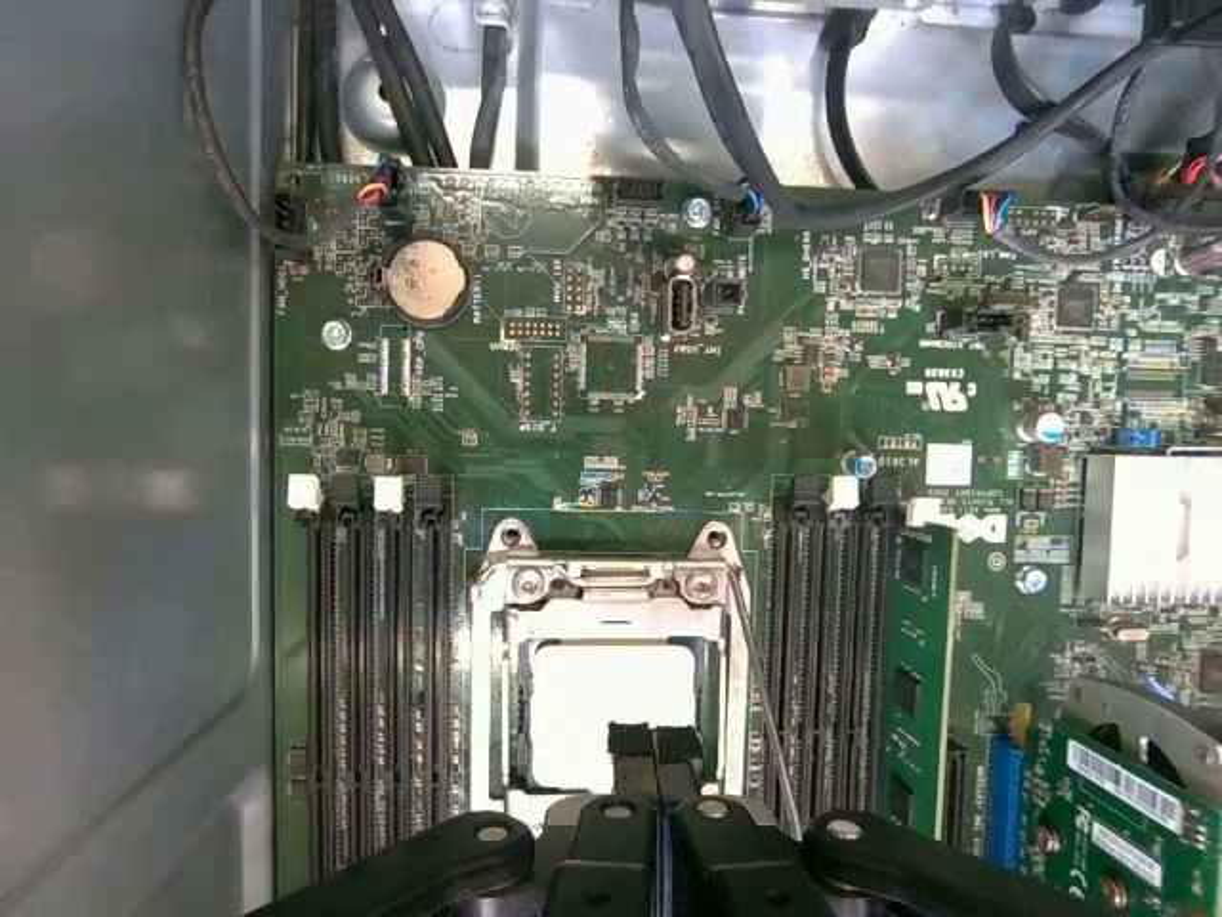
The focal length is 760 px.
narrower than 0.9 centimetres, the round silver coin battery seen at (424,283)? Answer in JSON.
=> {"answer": false}
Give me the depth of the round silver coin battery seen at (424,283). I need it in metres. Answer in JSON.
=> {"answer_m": 0.195}
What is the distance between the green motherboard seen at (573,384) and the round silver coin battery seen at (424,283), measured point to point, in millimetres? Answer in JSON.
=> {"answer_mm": 47}
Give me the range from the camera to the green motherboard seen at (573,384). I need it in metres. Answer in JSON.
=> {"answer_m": 0.206}
